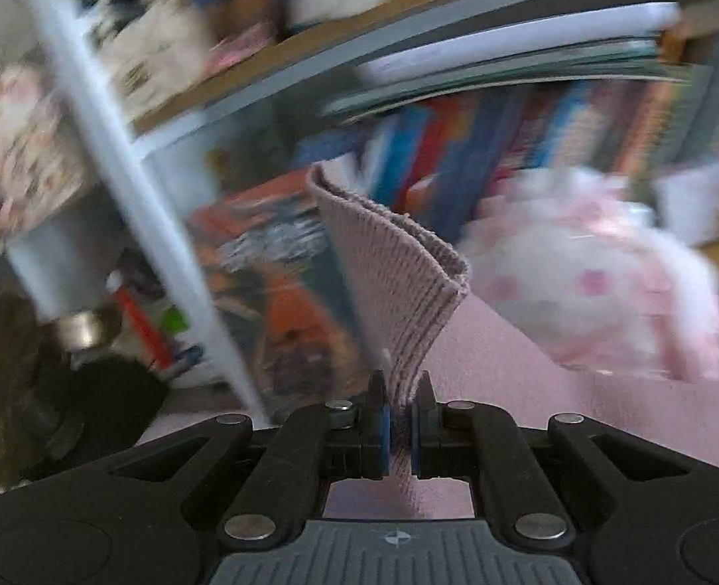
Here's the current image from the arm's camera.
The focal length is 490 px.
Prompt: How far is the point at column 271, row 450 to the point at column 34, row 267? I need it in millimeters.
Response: 816

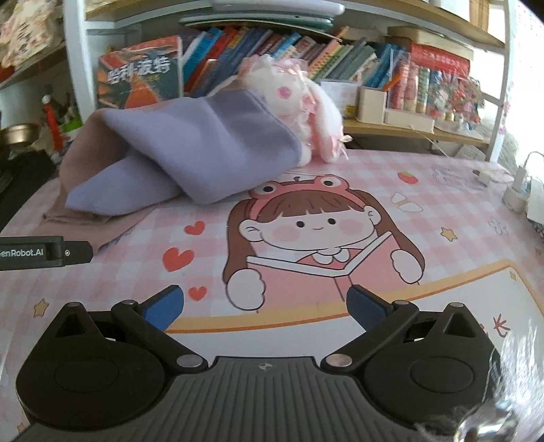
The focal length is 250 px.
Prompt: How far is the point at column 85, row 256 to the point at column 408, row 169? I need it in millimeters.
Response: 465

